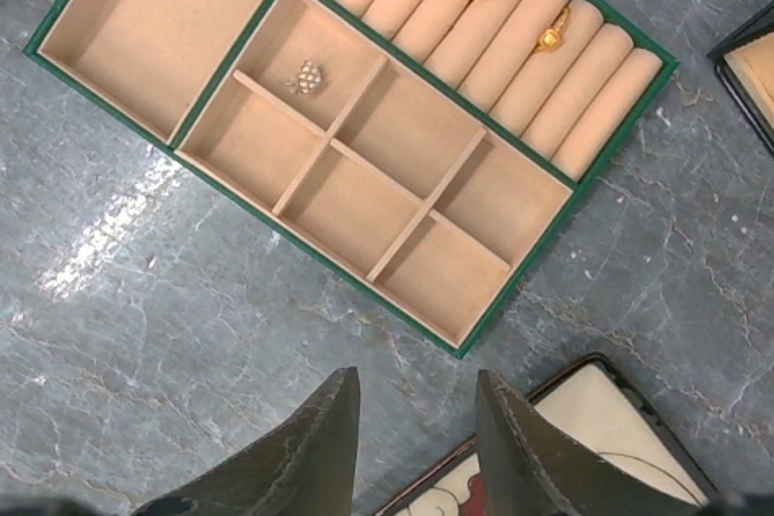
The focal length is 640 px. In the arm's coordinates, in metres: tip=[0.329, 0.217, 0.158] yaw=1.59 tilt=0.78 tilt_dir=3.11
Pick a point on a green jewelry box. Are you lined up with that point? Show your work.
Green jewelry box: at (188, 17)
Spot straight below the gripper: (403, 322)
Error right in the image ~ -0.090 m
Error up in the image ~ 0.129 m
Image right, in the arm's axes = (cos(yaw), sin(yaw)) = (cos(1.59), sin(1.59)) = (-0.019, 1.000)
Image up, in the arm's axes = (-sin(yaw), cos(yaw)) = (-1.000, -0.019)
Move = error right * image right + error up * image up = -0.090 * (-0.019, 1.000) + 0.129 * (-1.000, -0.019) = (-0.127, -0.092) m
Goal = tip + move = (0.329, 0.217) + (-0.127, -0.092) = (0.202, 0.125) m
Length of the move = sqrt((-0.127)**2 + (-0.092)**2) = 0.157 m
Lined up (within 0.02 m)? 0.157 >= 0.02, so no
